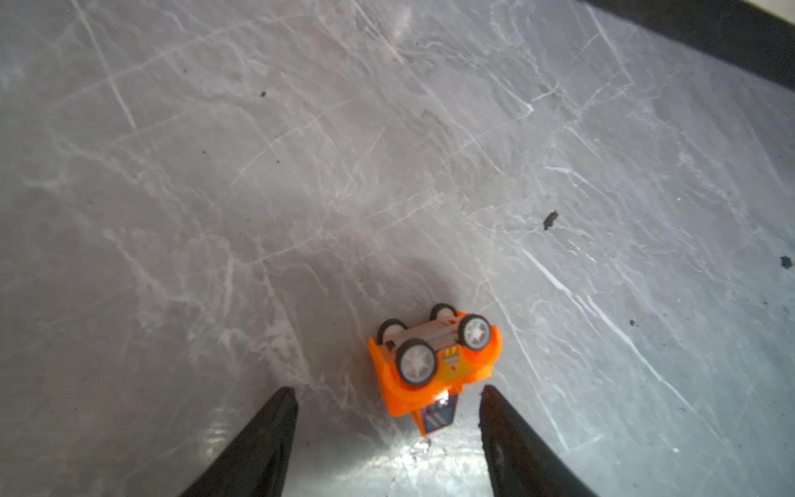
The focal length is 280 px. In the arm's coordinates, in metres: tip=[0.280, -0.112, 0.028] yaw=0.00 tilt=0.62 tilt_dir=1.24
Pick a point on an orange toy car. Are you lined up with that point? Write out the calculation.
Orange toy car: at (430, 366)
Where the gripper would land if it went straight down: (385, 404)
Error right in the image ≈ 0.012 m
Error up in the image ≈ 0.014 m
Image right, in the arm's axes = (cos(yaw), sin(yaw)) = (cos(0.00), sin(0.00)) = (1.000, 0.000)
Image up, in the arm's axes = (-sin(yaw), cos(yaw)) = (0.000, 1.000)
Move = error right * image right + error up * image up = 0.012 * (1.000, 0.000) + 0.014 * (0.000, 1.000) = (0.012, 0.014) m
New position = tip + move = (0.280, -0.112) + (0.012, 0.014) = (0.292, -0.098) m
Distance to move = sqrt(0.012^2 + 0.014^2) = 0.018 m
Lined up (within 0.02 m)? 0.018 < 0.02, so yes
